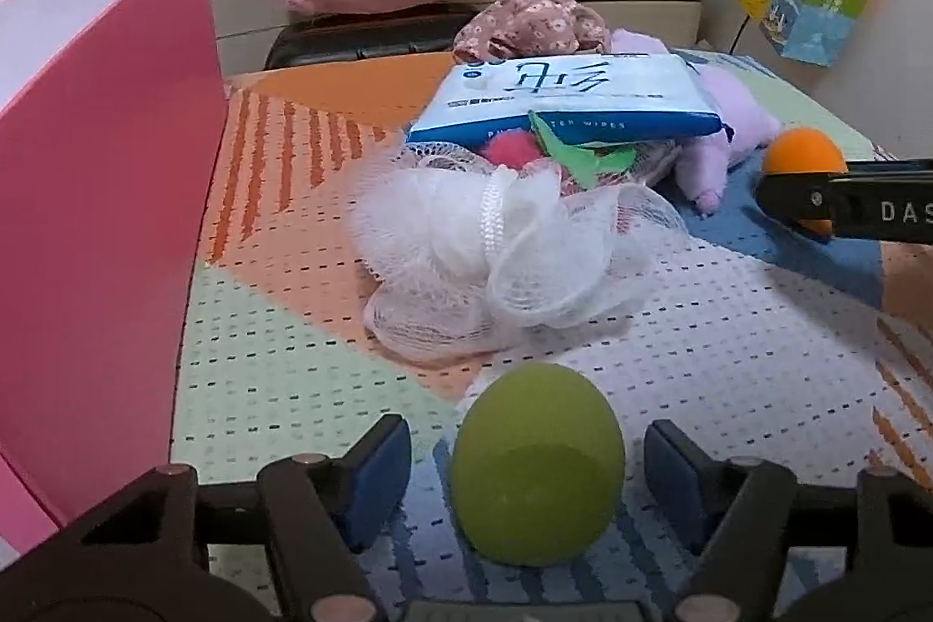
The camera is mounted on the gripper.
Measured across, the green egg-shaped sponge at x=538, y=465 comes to 0.039 metres.
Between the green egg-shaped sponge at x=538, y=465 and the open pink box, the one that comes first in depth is the open pink box.
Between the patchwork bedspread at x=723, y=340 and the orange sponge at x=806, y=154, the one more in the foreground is the patchwork bedspread.
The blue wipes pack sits 0.223 metres from the camera.
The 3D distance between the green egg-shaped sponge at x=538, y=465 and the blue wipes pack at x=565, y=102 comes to 0.142 metres.
